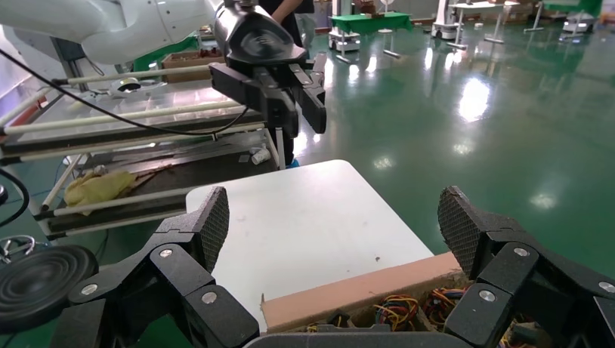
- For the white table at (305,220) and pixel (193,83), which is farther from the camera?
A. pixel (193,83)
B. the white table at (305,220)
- A
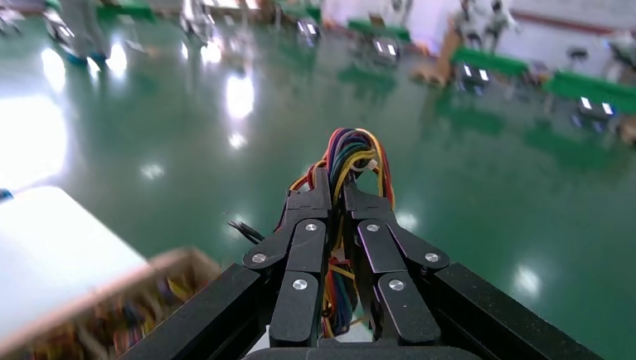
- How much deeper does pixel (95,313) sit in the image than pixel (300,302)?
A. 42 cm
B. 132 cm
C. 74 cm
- A
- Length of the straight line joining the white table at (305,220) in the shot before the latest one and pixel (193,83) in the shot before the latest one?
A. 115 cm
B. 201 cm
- A
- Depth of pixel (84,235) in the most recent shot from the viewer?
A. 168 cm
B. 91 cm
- B
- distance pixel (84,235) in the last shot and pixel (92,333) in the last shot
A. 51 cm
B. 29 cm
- A
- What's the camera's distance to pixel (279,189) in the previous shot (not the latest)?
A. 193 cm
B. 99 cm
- B
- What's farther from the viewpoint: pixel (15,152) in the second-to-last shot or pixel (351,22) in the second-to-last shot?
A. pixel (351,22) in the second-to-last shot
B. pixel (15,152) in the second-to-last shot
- A
